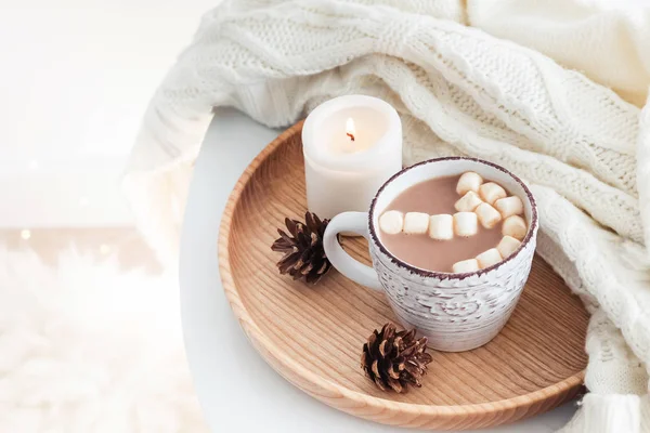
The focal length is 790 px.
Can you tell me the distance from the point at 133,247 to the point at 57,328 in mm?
200

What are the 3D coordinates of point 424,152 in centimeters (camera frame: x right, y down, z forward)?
(9, -6, 72)

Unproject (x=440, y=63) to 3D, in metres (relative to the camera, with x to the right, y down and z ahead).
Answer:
(0.10, -0.13, 0.67)

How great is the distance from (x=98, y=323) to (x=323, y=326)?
784 millimetres

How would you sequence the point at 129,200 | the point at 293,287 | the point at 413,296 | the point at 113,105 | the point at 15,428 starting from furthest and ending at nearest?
the point at 113,105 > the point at 15,428 > the point at 129,200 > the point at 293,287 > the point at 413,296

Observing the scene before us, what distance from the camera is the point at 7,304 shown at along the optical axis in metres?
1.35

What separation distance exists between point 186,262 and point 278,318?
12cm

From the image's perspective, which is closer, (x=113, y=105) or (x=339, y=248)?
(x=339, y=248)

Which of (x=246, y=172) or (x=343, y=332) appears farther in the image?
(x=246, y=172)

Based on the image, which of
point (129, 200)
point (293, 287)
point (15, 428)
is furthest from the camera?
point (15, 428)

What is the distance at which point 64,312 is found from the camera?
134 centimetres

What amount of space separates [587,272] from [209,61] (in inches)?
16.5

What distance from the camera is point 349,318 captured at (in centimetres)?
65

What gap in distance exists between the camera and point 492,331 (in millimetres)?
607

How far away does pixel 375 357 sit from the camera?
1.91 ft

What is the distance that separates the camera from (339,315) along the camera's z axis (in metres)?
0.65

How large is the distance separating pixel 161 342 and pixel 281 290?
2.24 ft

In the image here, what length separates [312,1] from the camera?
745mm

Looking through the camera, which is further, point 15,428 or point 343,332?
point 15,428

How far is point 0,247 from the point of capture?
143cm

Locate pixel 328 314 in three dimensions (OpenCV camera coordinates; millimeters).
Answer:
(3, 82, 657)

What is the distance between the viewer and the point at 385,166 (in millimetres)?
666

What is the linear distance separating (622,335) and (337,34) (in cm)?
36
